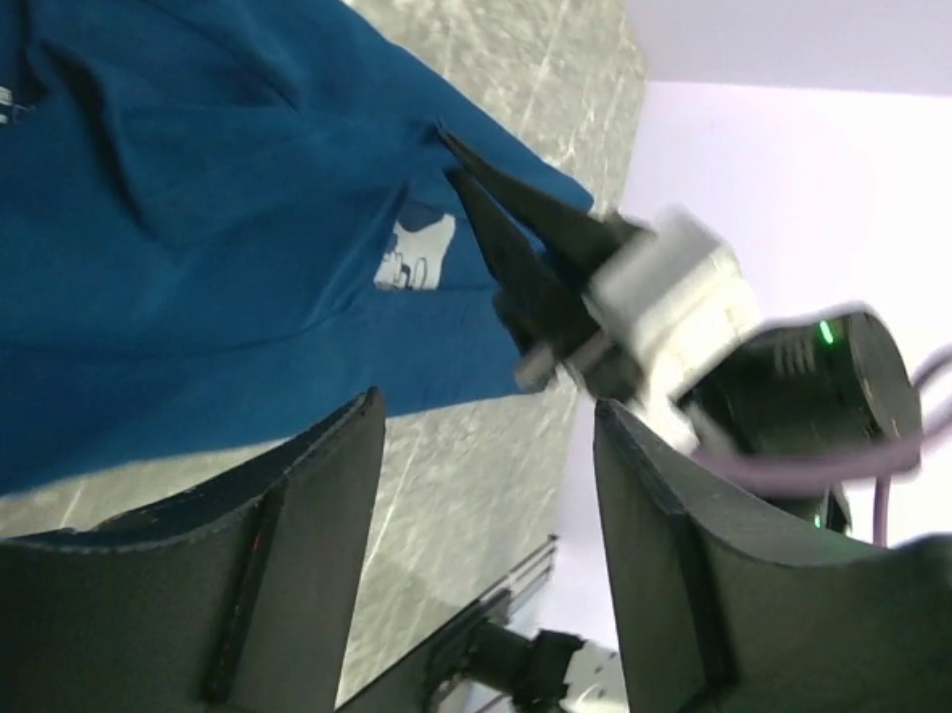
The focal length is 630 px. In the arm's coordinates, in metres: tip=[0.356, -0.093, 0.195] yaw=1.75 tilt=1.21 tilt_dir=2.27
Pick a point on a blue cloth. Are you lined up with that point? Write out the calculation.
Blue cloth: at (223, 156)
Spot straight below the gripper: (36, 301)
Gap right in the image ≈ 0.073 m
Gap up in the image ≈ 0.042 m
Image right, in the arm's axes = (cos(yaw), sin(yaw)) = (cos(1.75), sin(1.75)) = (-0.178, 0.984)
Image up, in the arm's axes = (-sin(yaw), cos(yaw)) = (-0.984, -0.178)
Move = gap right × image right + gap up × image up = 0.073 × (-0.178, 0.984) + 0.042 × (-0.984, -0.178) = (-0.054, 0.064) m
New position = tip + move = (0.356, -0.093) + (-0.054, 0.064) = (0.302, -0.029) m
Length of the move = √((-0.054)² + 0.064²) = 0.084 m
Lined up (within 0.02 m)? 0.084 ≥ 0.02, so no
